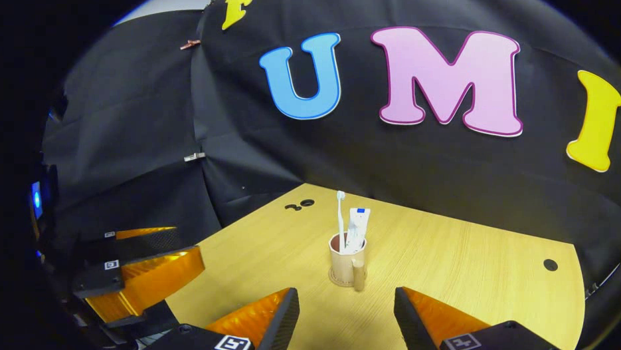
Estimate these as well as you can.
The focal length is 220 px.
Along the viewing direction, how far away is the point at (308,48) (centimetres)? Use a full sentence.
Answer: The image puts the point at (308,48) at a depth of 54.7 centimeters.
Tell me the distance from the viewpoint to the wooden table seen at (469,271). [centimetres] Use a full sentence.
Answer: Along the camera's viewing axis, the wooden table seen at (469,271) is 32.4 centimeters out.
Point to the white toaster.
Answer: I can't see the white toaster here.
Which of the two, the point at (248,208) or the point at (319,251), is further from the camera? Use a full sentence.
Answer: Of the pair the point at (248,208) and the point at (319,251), the one farther out is the point at (248,208).
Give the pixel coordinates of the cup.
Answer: (345,268)
